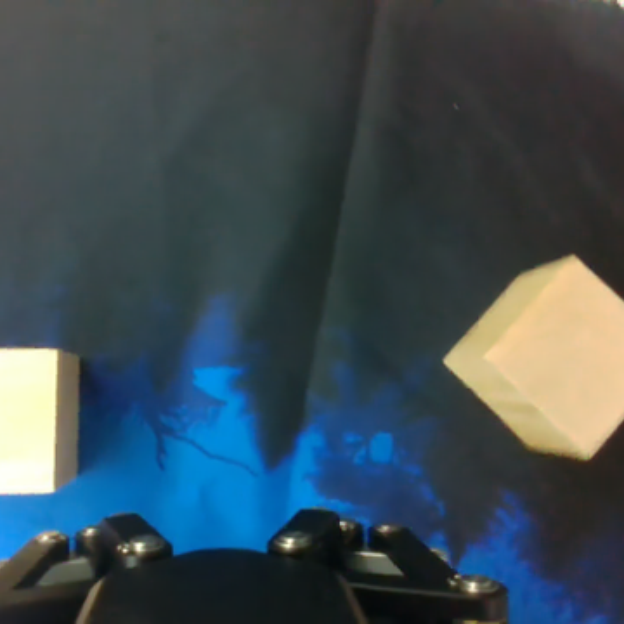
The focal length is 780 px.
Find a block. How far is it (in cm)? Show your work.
Position in the image: (562, 357)
Endpoints: (505, 421), (618, 297)
Span in the image = √((618 - 505)² + (421 - 297)²) = 168 px
Real span ≈ 7.7 cm
Depth = focal length · real span / span in the image = 780 · 7.7 / 168 = 35.8 cm
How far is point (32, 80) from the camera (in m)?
0.398
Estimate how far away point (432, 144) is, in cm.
40.0
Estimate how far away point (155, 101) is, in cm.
39.9
